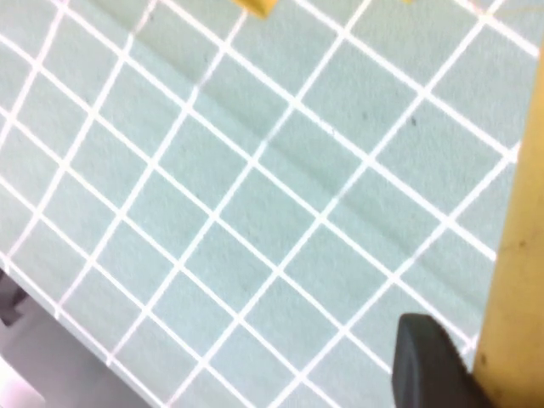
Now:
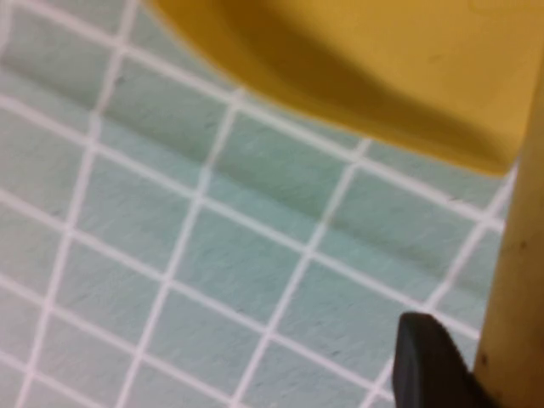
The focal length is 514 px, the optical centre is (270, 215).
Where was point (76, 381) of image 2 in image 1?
[66, 231]
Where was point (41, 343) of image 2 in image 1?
[49, 197]
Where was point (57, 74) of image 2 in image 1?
[114, 1]
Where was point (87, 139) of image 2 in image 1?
[122, 52]
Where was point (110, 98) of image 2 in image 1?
[144, 25]
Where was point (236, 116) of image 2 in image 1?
[224, 55]
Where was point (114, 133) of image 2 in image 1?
[141, 50]
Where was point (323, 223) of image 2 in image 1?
[263, 143]
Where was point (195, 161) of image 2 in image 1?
[189, 81]
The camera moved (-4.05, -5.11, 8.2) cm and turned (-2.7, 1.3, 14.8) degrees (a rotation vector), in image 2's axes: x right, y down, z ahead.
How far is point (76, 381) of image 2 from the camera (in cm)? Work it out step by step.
Match in image 1: (66, 231)
Lens distortion: small
Corrected for the turn = (66, 231) rotated by (2.7, -1.3, -14.8) degrees = (61, 260)
Disparity in y = 260 − 381 = -121 px
Pixels from centre = 260 − 215 = 45 px
Depth = (focal length × move down − pixels from centre × move ahead) / disparity = (514 × (-5.11) − 45 × 8.2) / (-121) = (-2626.54 − 369) / (-121) = -2995.54 / (-121) = 24.8 cm
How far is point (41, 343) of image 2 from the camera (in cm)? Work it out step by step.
Match in image 1: (49, 197)
Lens distortion: small
Corrected for the turn = (49, 197) rotated by (2.7, -1.3, -14.8) degrees = (35, 232)
Disparity in y = 232 − 343 = -111 px
Pixels from centre = 232 − 215 = 17 px
Depth = (focal length × move down − pixels from centre × move ahead) / disparity = (514 × (-5.11) − 17 × 8.2) / (-111) = (-2626.54 − 139.4) / (-111) = -2765.94 / (-111) = 24.9 cm
